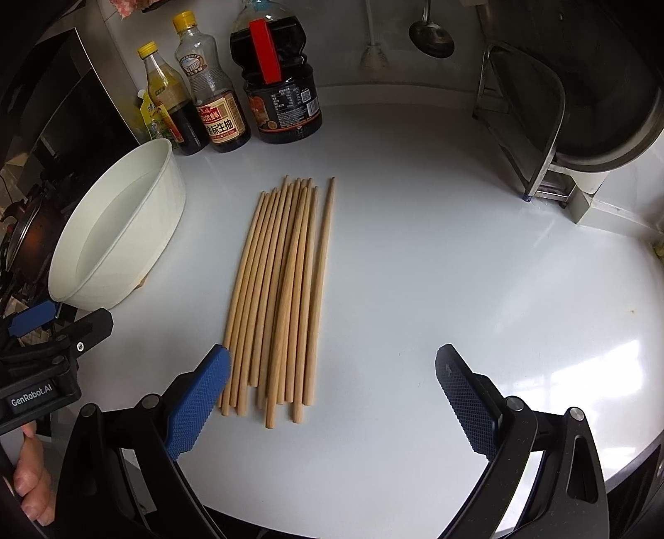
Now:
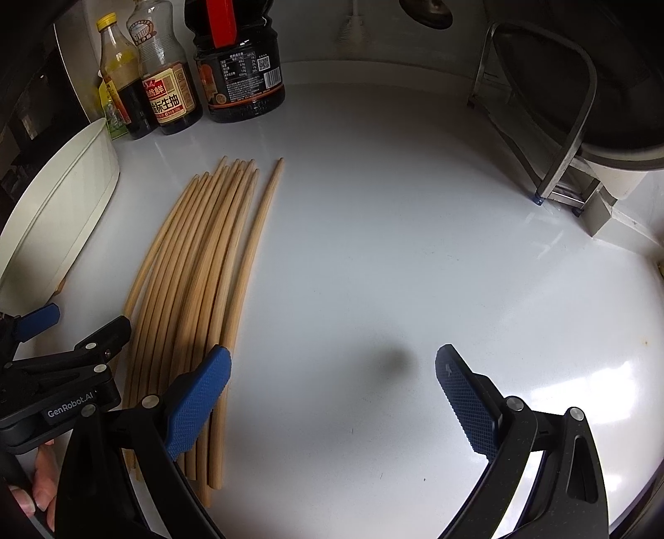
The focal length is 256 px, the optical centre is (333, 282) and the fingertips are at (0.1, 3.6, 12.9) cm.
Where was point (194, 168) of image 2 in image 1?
[259, 185]
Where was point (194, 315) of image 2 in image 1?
[287, 312]
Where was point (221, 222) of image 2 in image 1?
[298, 232]
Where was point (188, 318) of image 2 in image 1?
[282, 315]
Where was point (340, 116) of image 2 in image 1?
[370, 137]
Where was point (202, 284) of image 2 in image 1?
[290, 285]
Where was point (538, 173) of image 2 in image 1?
[525, 177]
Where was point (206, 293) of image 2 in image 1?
[294, 294]
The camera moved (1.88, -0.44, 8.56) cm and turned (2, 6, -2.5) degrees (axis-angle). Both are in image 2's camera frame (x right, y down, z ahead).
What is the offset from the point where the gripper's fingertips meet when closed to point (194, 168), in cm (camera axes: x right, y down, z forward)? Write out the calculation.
Same point in image 1: (259, 185)
Lens distortion: too large to triangulate
Depth by eye ≈ 20.6 cm
Right of the camera ≈ -13.7 cm
Down from the camera ≈ -11.2 cm
From the fingertips = (right, down, depth) - fingertips = (-13.7, -11.2, 20.6) - (0.1, 3.6, 12.9) = (-13.8, -14.8, 7.7) cm
If I closed now, would that point be between the fingertips? no
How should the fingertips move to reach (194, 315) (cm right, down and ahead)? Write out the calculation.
Same point in image 1: (287, 312)
Lens distortion: too large to triangulate
Depth by eye ≈ 13.0 cm
Right of the camera ≈ -8.0 cm
Down from the camera ≈ 1.9 cm
From the fingertips = (right, down, depth) - fingertips = (-8.0, 1.9, 13.0) - (0.1, 3.6, 12.9) = (-8.1, -1.7, 0.1) cm
If I closed now, would that point be between the fingertips? no
